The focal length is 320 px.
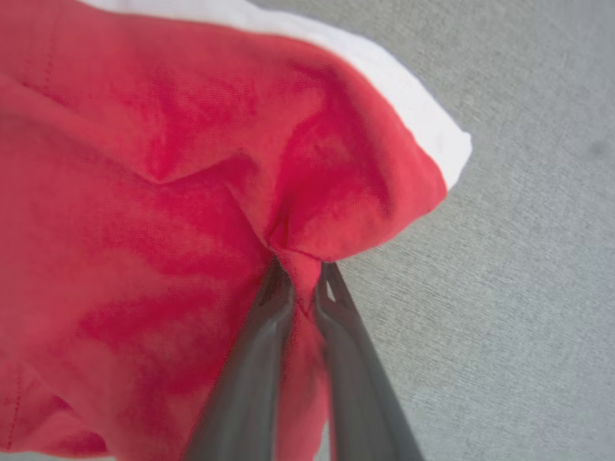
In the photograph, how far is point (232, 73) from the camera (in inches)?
4.46

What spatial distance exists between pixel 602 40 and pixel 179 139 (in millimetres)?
224

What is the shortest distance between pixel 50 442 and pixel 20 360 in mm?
36

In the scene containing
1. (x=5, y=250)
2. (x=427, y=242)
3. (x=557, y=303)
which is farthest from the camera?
(x=557, y=303)

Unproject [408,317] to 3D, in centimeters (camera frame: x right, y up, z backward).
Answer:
(4.6, -3.9, -14.6)

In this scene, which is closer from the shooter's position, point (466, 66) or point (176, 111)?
point (176, 111)

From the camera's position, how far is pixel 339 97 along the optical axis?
0.373 feet

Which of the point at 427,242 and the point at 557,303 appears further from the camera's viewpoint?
the point at 557,303

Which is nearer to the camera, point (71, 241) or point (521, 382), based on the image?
point (71, 241)

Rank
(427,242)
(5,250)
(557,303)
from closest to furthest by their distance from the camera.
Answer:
1. (5,250)
2. (427,242)
3. (557,303)

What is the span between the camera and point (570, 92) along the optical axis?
0.163 meters

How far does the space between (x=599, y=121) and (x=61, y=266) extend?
0.855 ft

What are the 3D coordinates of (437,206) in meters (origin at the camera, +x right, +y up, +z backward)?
(0.058, 0.011, -0.145)

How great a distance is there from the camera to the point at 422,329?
0.487 feet

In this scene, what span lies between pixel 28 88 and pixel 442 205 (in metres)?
0.170

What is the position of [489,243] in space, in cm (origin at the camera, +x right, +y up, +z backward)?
(8.6, -0.6, -15.4)

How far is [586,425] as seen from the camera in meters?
0.180

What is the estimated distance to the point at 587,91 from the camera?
0.545ft

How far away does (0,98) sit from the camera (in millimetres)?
100

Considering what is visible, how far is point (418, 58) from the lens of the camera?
0.140 m

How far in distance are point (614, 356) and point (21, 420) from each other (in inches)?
11.49

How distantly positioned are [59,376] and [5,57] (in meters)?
0.118

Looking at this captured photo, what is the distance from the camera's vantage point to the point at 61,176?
0.108m
